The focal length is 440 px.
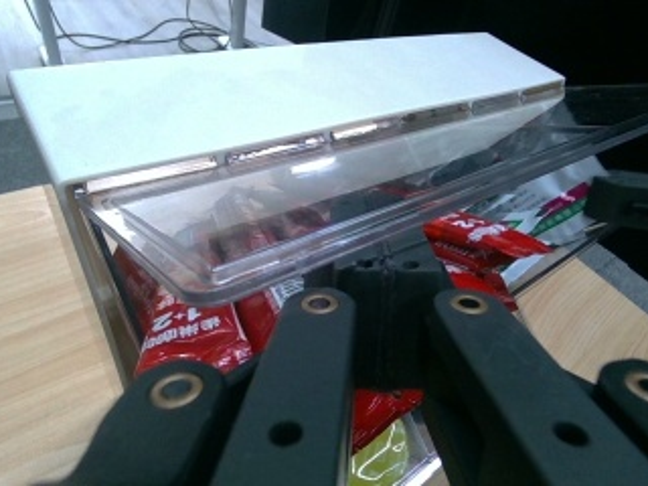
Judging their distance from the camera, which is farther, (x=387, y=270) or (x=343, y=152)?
(x=343, y=152)

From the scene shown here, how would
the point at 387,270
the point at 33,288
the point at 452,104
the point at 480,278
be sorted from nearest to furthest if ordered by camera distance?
the point at 387,270, the point at 480,278, the point at 452,104, the point at 33,288

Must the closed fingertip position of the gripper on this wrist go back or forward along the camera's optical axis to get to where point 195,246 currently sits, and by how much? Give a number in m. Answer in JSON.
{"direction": "back", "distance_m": 0.020}

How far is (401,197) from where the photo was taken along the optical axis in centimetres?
10.5

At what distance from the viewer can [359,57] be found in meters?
0.215

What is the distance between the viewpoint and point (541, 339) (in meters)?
0.447

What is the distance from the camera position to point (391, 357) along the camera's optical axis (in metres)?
0.089

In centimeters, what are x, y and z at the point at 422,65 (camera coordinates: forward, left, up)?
(22.5, -5.1, 9.2)

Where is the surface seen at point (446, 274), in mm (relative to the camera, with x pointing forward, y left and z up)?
(92, -26, -7)

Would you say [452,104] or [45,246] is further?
[45,246]

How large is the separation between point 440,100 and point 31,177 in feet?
4.737

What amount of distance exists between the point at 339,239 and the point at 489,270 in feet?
0.293

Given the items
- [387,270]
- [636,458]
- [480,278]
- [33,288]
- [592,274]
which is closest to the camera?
[636,458]

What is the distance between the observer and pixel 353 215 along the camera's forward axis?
9.7 centimetres

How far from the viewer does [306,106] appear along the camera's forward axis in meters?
0.174

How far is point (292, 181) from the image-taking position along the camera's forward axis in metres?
0.129

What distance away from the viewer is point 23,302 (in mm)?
364

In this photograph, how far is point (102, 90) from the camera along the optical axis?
0.500 feet

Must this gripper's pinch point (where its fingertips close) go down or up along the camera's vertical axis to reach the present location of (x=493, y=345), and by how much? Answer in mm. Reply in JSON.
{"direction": "down", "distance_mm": 20}

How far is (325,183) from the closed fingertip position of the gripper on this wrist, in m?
0.022

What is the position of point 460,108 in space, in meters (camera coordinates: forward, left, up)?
(0.212, -0.067, 0.066)

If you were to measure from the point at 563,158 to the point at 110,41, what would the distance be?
2217 millimetres

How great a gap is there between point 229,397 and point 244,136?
0.106 meters

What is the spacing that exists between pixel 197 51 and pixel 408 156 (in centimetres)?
213.8

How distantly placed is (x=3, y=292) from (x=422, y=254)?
1.293ft

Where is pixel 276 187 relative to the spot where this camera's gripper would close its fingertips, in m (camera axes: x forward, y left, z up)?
(0.015, 0.022, 0.011)

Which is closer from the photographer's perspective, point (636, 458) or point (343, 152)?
point (636, 458)
